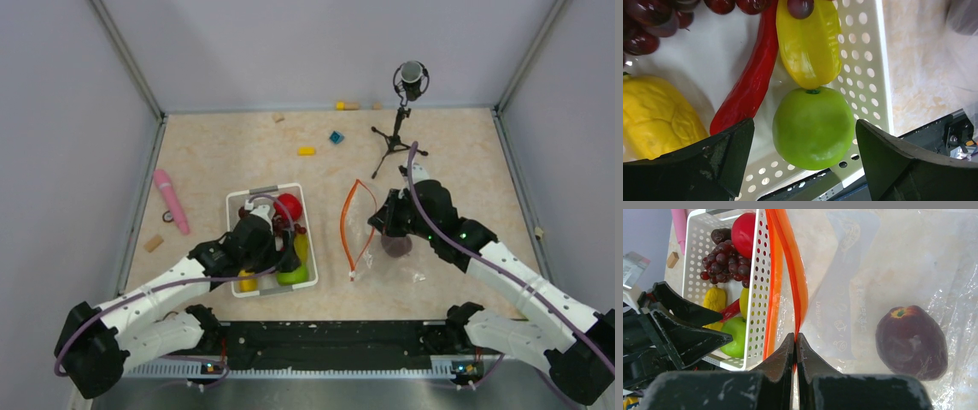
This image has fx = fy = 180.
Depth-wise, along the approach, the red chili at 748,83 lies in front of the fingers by 2.7 centimeters.
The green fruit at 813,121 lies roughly 0.9 centimeters from the fingertips.
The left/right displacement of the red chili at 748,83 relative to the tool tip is 4.6 centimeters left.
